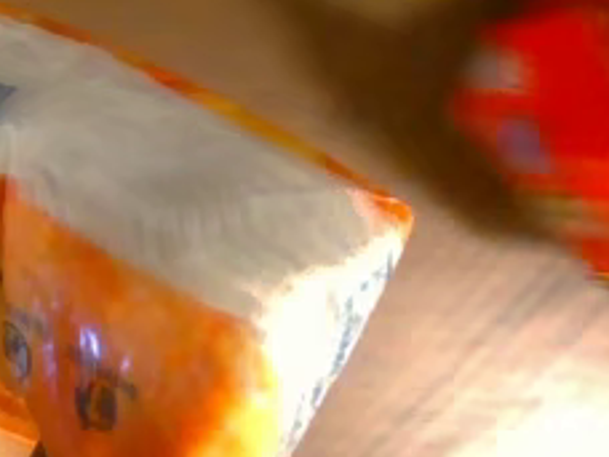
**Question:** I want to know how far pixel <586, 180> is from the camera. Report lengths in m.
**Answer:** about 0.191 meters

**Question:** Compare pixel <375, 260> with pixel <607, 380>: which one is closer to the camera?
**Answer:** pixel <375, 260>

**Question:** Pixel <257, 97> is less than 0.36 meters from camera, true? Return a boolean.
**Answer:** true

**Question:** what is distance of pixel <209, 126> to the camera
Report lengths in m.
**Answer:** about 0.077 meters

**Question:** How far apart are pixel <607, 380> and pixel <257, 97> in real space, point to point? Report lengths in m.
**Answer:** about 0.119 meters

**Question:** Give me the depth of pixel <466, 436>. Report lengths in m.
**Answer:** about 0.237 meters

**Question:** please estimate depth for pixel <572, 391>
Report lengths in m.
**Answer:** about 0.246 meters

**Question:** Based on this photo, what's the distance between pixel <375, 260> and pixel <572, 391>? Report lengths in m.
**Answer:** about 0.186 meters

